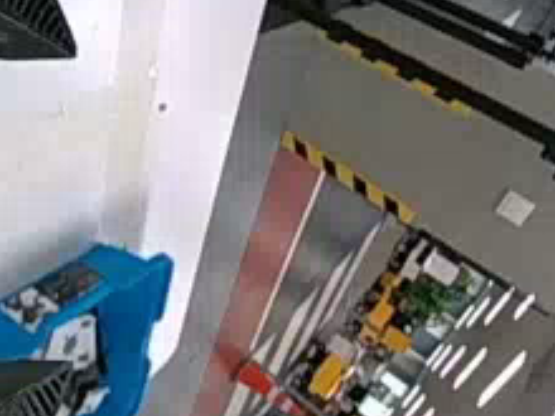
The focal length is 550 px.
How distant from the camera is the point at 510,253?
2.448m

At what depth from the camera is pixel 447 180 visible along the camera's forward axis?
248.1 centimetres

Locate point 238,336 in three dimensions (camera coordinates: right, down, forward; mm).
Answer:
(-322, 1058, 4474)

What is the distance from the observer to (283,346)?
6.279 meters

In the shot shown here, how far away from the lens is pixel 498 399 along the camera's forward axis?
6.424 metres

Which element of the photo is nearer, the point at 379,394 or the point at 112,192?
the point at 112,192

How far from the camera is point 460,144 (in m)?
2.395

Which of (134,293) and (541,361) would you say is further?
(541,361)

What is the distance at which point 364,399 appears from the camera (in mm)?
8891

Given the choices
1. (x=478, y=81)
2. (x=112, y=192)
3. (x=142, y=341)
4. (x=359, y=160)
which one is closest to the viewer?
(x=112, y=192)

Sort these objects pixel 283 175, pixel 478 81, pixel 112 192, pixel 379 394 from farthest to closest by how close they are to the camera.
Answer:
pixel 379 394 → pixel 283 175 → pixel 478 81 → pixel 112 192

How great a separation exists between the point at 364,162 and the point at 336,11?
728 millimetres

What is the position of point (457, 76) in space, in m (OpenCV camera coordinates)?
(0.789, -0.575, 2.398)

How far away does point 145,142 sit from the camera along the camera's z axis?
0.541m

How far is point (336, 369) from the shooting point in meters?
7.954

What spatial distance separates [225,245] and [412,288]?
7765 mm

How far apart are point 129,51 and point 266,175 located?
8.492 ft

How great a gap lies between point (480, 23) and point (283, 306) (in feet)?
11.037

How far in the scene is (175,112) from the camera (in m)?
0.557

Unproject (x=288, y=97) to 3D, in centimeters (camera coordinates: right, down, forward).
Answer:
(5.5, -54.7, 269.5)

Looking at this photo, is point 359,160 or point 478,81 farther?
point 359,160

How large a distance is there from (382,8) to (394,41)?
1.267ft

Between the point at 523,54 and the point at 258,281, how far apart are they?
247.6 centimetres
